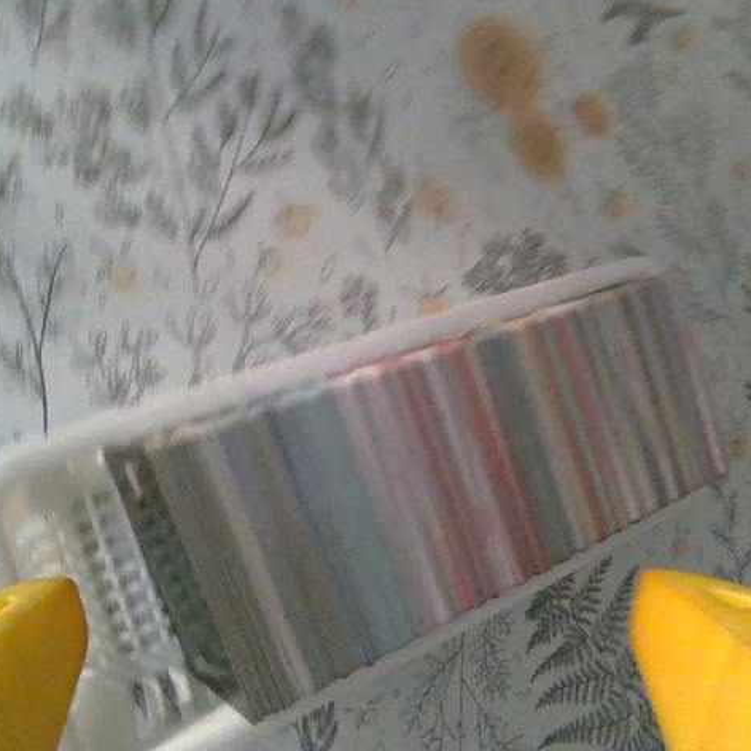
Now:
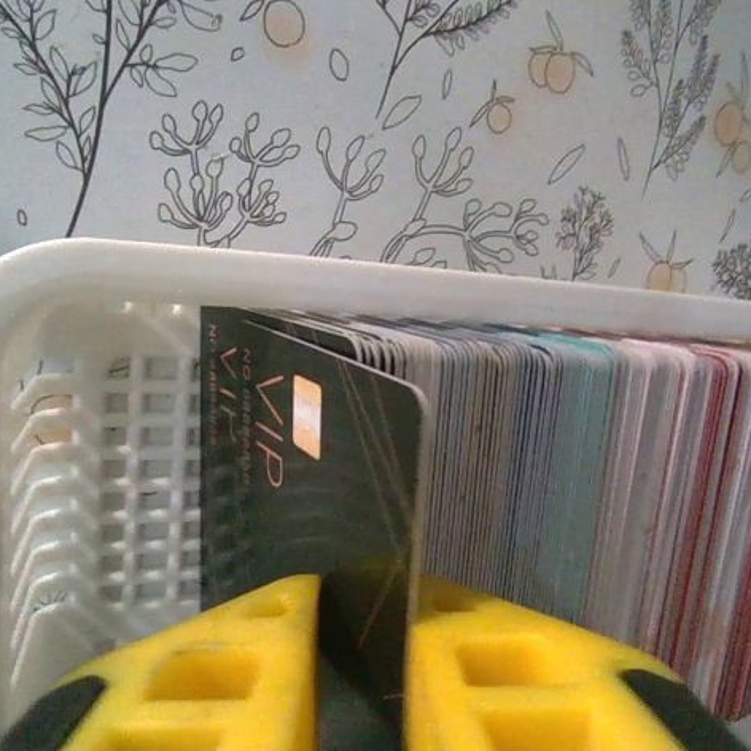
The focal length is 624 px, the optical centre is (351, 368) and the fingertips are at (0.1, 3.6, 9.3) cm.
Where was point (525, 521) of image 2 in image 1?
[314, 508]
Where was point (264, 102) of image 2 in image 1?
[127, 316]
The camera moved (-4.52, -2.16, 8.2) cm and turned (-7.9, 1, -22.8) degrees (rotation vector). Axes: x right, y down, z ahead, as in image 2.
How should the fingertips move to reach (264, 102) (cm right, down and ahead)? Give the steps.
Same point in image 1: (127, 316)
Lens distortion: small
Corrected for the turn = (127, 316) rotated by (7.9, -1, 22.8) degrees = (164, 140)
Parallax in x = 164 - 264 = -100 px
Pixels from centre = 164 - 351 = -187 px
Depth = (focal length · move right - pixels from centre · move ahead) / parallax = (624 · (-4.52) - (-187) · 8.2) / (-100) = (-2820.48 - (-1533.4)) / (-100) = -1287.08 / (-100) = 12.9 cm
Right of the camera = (x - centre x) · depth / focal length = (264 - 351) · 12.9 / 624 = -1.8 cm
Down from the camera = (y - centre y) · depth / focal length = (102 - 368) · 12.9 / 624 = -5.5 cm
Offset = (right, down, depth) - fingertips = (-1.8, -5.5, 12.9) - (0.1, 3.6, 9.3) = (-1.9, -9.1, 3.6) cm
Is that point where the fingertips would close? no
